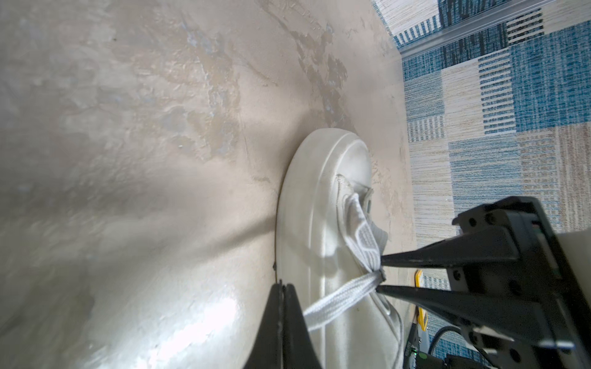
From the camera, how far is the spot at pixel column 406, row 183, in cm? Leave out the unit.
59.6
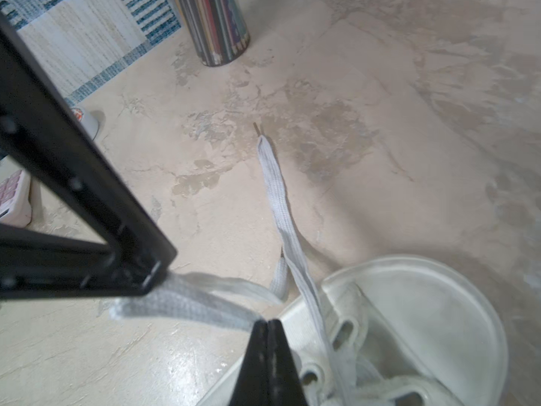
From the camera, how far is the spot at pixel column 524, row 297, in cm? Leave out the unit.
16.1
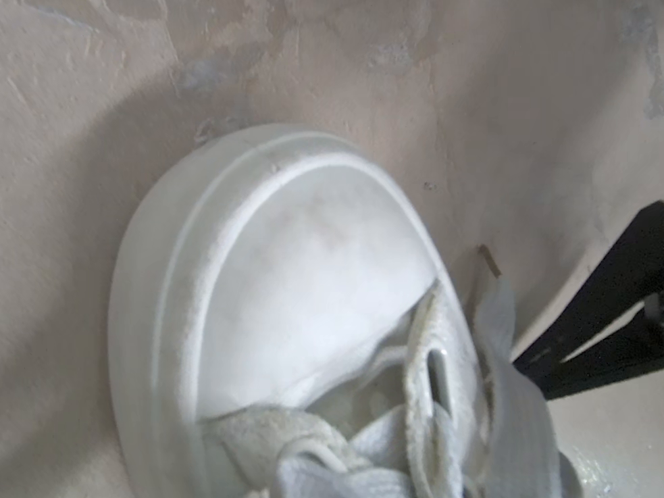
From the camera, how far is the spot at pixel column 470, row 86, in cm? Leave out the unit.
20.0
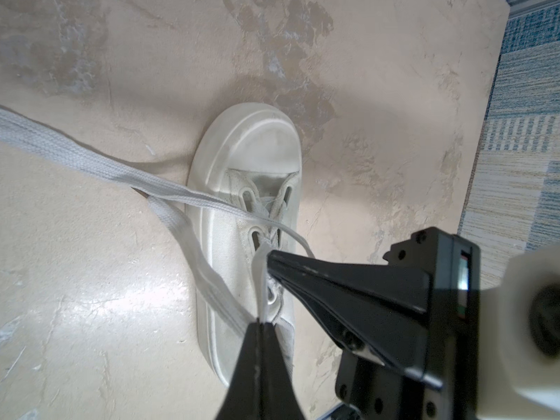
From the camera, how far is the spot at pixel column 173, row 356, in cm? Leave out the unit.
22.7
